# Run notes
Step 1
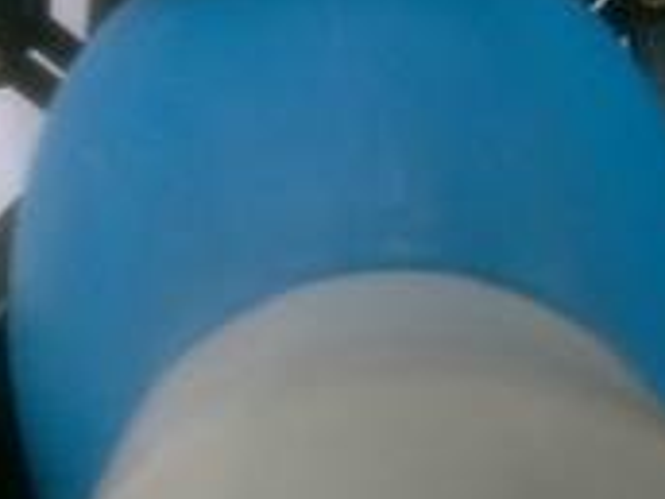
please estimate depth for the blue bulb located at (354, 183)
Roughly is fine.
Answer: 7 cm
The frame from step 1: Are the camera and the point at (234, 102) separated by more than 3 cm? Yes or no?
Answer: Yes
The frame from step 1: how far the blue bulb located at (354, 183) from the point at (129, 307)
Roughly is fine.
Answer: 2 cm
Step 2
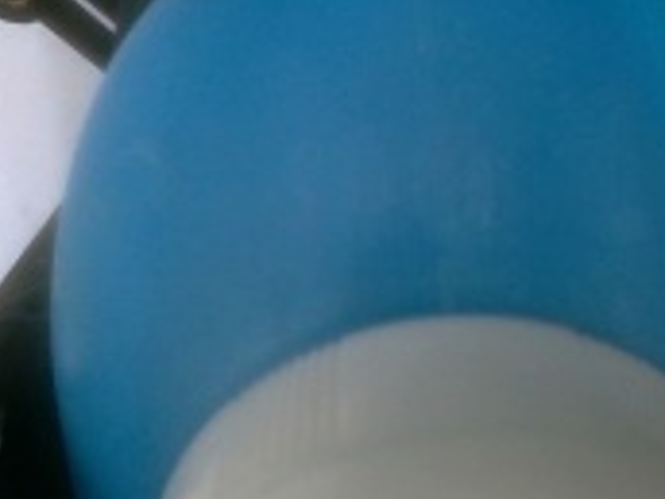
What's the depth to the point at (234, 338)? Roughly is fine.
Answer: 7 cm
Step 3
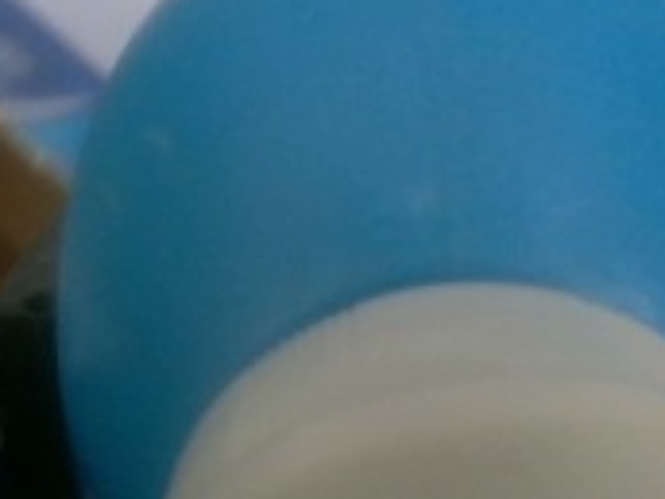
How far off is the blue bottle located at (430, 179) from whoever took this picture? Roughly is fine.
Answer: 7 cm
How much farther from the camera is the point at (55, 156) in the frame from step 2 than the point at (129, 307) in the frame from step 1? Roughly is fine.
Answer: 22 cm
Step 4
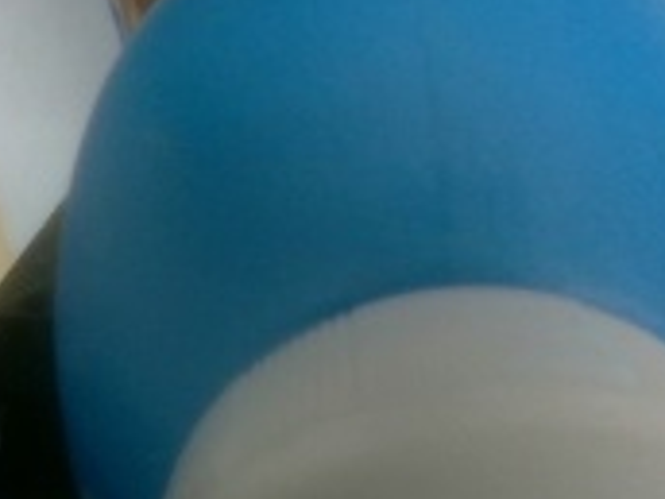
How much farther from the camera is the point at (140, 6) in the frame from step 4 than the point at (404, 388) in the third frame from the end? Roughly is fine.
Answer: 18 cm
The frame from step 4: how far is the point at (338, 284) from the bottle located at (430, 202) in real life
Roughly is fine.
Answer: 1 cm
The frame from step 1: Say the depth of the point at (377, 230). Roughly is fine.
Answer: 7 cm
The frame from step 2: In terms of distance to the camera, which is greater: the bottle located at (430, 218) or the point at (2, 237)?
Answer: The point at (2, 237)
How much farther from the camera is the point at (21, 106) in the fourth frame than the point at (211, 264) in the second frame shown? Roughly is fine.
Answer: 33 cm
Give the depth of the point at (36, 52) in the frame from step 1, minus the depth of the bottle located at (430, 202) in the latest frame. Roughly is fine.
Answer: 4 cm
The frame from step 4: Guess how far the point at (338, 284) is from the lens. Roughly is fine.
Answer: 7 cm
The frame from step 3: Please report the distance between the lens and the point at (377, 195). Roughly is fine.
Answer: 7 cm
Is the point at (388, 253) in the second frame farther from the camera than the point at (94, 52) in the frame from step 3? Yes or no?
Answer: No
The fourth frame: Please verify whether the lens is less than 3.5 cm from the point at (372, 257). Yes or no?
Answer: No
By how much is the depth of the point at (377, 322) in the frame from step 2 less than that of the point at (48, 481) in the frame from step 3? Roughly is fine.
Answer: 2 cm
